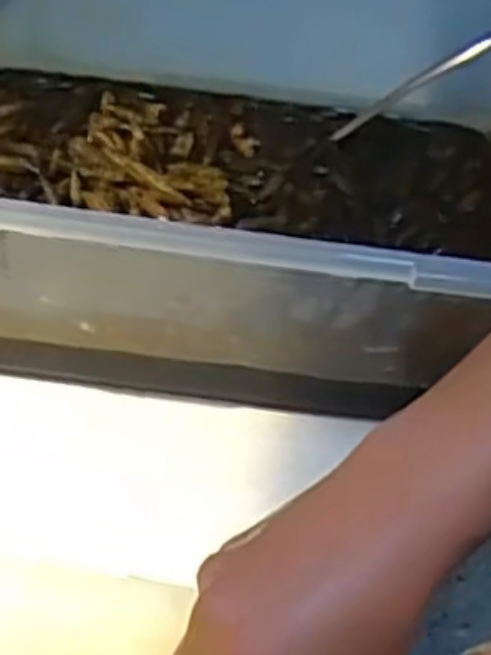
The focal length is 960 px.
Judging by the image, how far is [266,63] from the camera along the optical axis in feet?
2.390

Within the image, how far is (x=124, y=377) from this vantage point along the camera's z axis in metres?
0.535

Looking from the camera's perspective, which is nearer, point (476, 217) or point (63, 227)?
point (63, 227)

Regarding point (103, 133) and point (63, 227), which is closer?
point (63, 227)

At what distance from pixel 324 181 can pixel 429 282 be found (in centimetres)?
20.7

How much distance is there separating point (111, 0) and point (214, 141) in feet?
0.413

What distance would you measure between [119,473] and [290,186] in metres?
0.221

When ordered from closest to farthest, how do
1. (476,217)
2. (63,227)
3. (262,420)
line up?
(63,227) < (262,420) < (476,217)

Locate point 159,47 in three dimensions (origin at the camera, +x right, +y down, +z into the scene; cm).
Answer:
(-6.2, -20.4, 71.3)

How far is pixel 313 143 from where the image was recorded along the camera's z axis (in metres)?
0.655

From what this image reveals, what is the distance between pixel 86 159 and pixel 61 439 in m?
0.186

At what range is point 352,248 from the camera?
0.436 metres

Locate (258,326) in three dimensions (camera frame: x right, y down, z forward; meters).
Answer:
(0.007, 0.000, 0.505)

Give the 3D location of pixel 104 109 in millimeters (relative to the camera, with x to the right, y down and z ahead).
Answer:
(-94, -145, 656)

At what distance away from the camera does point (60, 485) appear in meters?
0.498

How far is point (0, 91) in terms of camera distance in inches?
26.08

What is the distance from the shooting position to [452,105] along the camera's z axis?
2.188 ft

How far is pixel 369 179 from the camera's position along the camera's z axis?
2.074ft

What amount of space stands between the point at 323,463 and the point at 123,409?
115mm

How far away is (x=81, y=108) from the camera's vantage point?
2.149 feet

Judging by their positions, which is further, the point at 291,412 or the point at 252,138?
the point at 252,138

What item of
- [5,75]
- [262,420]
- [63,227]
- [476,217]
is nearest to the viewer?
[63,227]

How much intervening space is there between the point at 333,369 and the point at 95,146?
9.11 inches
